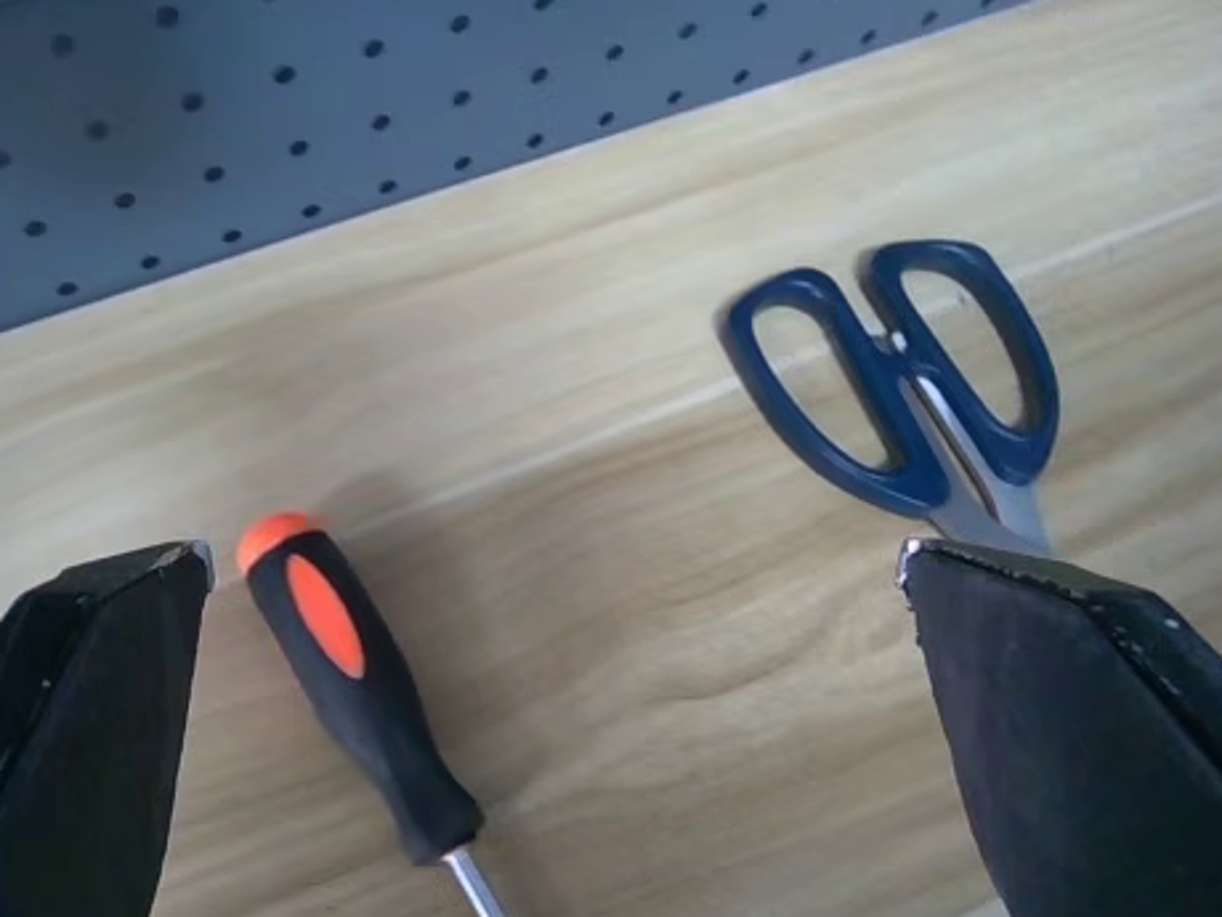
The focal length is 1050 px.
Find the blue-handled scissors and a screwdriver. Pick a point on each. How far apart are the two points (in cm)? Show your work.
Blue-handled scissors: at (962, 469), depth ≈ 26.3 cm
Screwdriver: at (330, 631), depth ≈ 22.3 cm
Offset in the image plane ≈ 15.8 cm
Depth offset = 26.3 - 22.3 = 4.0 cm
Distance = √(offset in the image plane² + depth offset²) = √(15.8² + 4.0²) = 16.3 cm
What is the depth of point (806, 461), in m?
0.266
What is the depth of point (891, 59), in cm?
32.9
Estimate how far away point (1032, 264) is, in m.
0.292
